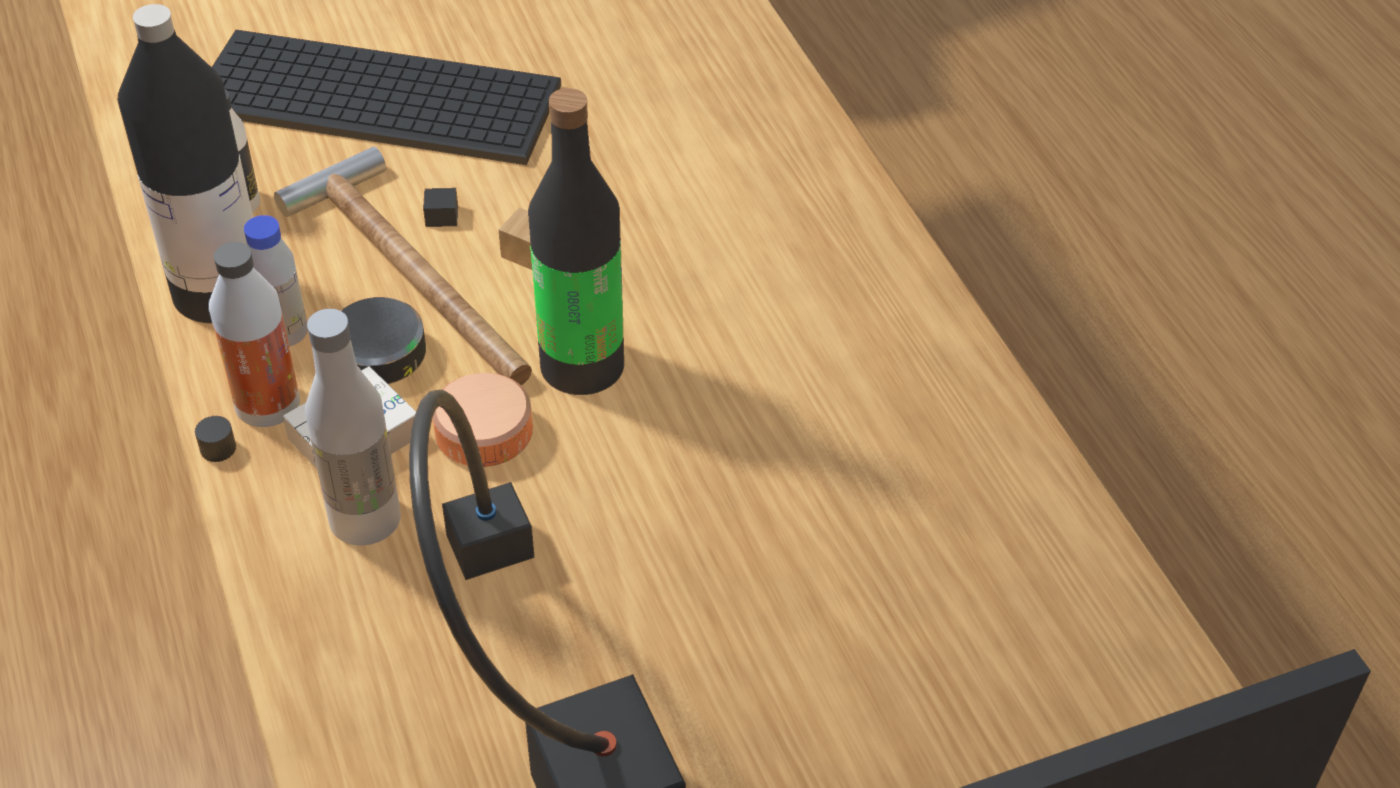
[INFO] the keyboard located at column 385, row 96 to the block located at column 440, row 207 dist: 0.6 feet
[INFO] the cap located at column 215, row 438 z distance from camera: 5.3 feet
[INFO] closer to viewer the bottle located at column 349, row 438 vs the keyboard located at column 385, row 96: The bottle
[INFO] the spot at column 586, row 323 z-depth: 5.3 feet
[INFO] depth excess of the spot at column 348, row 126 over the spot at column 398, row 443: 0.9 feet
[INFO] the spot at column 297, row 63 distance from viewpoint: 6.5 feet
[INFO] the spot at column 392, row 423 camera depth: 5.3 feet
